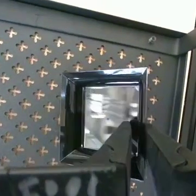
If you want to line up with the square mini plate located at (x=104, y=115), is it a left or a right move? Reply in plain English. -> Confirmed: left.
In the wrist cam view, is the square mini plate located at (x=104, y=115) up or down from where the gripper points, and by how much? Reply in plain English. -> Jog 0.4 centimeters up.
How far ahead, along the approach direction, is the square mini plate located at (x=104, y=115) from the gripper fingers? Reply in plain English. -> Looks like 1.4 centimeters.
